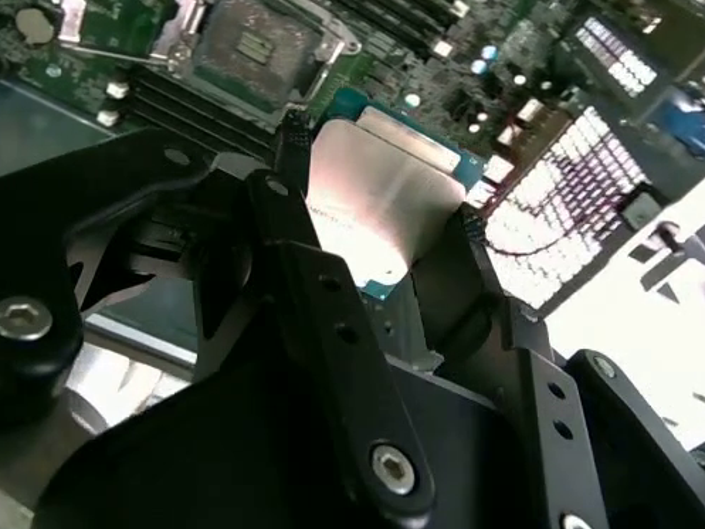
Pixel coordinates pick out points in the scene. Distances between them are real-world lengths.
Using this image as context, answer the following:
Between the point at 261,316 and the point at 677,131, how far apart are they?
19.7 centimetres

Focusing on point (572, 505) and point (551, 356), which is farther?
point (551, 356)

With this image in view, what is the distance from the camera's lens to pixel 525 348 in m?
0.103

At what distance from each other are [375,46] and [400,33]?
0.051ft

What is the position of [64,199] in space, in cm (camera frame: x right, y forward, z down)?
(-4.3, 8.2, -1.0)

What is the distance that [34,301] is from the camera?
0.065 meters

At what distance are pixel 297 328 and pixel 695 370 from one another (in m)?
0.533

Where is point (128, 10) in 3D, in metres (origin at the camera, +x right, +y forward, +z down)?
(-0.124, 0.298, -0.140)

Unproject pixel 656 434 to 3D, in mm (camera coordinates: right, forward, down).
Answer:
(51, 97, 28)

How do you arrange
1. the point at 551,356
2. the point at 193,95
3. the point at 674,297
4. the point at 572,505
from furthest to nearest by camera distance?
the point at 674,297
the point at 193,95
the point at 551,356
the point at 572,505

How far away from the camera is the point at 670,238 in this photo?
205 mm

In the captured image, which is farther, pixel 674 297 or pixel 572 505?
pixel 674 297

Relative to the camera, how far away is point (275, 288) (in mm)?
85

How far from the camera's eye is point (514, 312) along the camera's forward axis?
117 millimetres

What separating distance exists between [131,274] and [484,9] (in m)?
0.263

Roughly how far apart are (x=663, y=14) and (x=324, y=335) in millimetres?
235

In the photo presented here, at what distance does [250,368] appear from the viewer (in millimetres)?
77

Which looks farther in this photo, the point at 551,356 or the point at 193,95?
the point at 193,95

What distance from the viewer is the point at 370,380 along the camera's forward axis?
0.241 ft

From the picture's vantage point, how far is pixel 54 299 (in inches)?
2.64

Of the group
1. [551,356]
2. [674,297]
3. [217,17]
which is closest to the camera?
[551,356]

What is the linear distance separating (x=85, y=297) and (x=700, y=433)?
24.49 inches

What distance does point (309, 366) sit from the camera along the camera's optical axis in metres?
0.072
